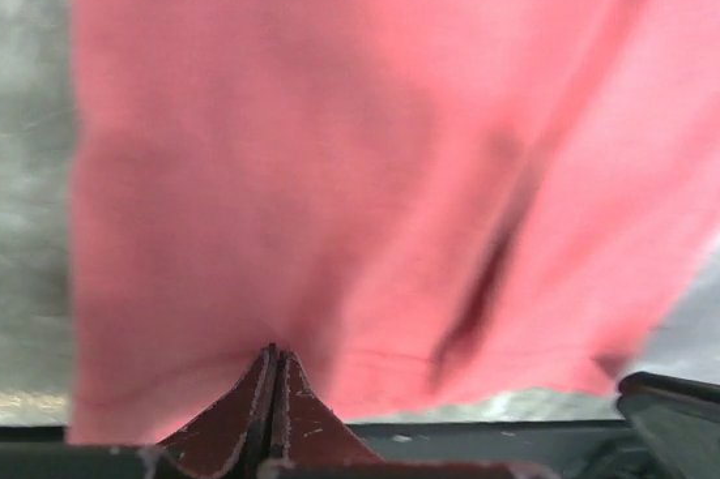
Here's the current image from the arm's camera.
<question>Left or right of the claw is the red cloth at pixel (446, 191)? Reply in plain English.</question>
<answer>The side of the gripper that the red cloth at pixel (446, 191) is on is the right.</answer>
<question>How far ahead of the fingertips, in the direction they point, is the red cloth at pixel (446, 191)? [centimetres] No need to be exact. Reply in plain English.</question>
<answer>The axial distance from the jaws to the red cloth at pixel (446, 191) is 3 centimetres.</answer>
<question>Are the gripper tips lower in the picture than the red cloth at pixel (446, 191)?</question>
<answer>Yes.</answer>
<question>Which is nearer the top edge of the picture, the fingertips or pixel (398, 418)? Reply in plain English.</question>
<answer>The fingertips are closer to the top edge than pixel (398, 418).</answer>
